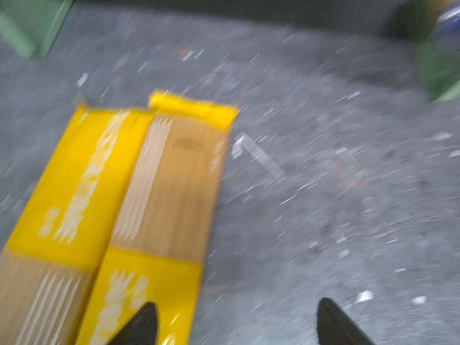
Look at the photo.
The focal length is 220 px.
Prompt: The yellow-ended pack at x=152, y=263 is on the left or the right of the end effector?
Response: Left, judging by the image.

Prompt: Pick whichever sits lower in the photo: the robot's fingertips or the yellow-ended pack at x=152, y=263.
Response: The robot's fingertips are lower in the photo.

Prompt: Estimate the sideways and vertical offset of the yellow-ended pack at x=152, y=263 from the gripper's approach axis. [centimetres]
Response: Move 7.0 centimetres left and 4.6 centimetres down.

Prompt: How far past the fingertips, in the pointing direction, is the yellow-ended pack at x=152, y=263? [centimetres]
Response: I'd say 7.8 centimetres.

